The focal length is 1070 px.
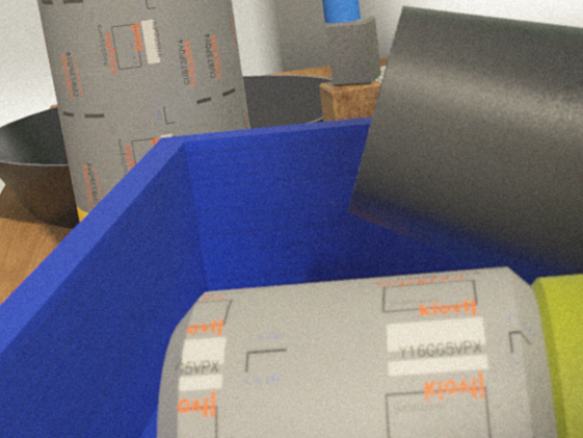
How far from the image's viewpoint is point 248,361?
0.223 metres

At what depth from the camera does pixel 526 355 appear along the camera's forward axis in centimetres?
21.4

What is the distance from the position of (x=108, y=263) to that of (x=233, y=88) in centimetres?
17.0

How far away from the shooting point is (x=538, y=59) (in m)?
0.289

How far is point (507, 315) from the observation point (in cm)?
22.1

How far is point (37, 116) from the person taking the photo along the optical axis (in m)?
0.744

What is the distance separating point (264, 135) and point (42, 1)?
119 mm

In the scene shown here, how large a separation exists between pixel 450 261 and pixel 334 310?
237mm

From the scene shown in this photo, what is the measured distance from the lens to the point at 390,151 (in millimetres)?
291

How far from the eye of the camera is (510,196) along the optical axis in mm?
286

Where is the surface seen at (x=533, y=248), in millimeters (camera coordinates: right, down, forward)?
(67, 8, 293)

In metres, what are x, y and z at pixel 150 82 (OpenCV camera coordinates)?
(-0.061, -0.059, 0.467)

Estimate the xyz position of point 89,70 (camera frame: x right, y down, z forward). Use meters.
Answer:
(-0.088, -0.065, 0.469)

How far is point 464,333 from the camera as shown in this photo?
21.9 cm

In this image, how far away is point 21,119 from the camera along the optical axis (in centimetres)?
73.1
